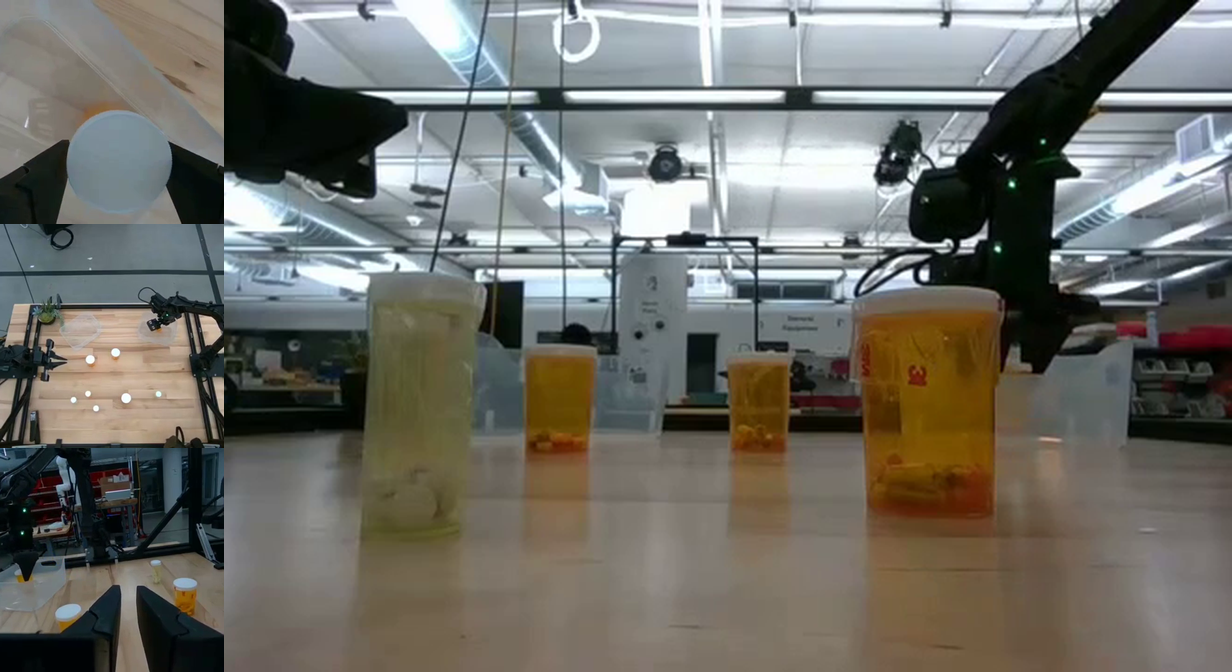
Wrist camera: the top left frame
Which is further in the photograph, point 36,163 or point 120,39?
point 120,39

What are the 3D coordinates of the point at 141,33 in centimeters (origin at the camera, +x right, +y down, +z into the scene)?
(2.1, -5.6, 14.7)

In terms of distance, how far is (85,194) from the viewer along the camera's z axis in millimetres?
82

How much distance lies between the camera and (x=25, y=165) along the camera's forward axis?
0.235ft

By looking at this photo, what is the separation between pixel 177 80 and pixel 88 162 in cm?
10.5

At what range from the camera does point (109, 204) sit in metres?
0.083

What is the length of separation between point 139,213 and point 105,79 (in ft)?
0.380

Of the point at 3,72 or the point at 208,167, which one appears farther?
the point at 3,72

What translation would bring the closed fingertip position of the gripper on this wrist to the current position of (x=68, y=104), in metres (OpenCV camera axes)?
(-0.035, -0.025, 0.040)

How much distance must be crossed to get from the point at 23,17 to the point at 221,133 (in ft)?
0.568

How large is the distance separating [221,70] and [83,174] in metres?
0.134

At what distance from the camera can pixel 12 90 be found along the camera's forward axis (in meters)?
0.144

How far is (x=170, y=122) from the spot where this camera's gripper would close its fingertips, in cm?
6.7

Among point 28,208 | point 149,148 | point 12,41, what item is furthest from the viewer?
point 12,41

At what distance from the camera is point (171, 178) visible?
92 mm

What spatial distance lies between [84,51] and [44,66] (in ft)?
0.101

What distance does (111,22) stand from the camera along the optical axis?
0.471 ft

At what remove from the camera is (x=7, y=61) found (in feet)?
0.460

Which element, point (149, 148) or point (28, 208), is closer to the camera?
point (28, 208)

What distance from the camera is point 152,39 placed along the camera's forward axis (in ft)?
0.487

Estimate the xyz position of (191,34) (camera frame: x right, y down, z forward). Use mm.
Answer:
(58, -56, 151)

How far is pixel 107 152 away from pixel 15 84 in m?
0.100

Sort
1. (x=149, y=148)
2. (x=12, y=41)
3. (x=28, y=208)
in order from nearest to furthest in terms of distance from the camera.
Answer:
(x=28, y=208) < (x=149, y=148) < (x=12, y=41)

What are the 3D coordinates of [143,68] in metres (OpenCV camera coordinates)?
(0.023, -0.032, 0.151)

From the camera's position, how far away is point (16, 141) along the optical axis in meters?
0.150

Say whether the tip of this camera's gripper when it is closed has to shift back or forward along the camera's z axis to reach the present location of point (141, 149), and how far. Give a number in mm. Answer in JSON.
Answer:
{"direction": "back", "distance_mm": 27}

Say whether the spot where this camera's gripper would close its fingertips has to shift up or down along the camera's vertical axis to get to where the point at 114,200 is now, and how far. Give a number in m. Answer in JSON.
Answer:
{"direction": "down", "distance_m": 0.017}
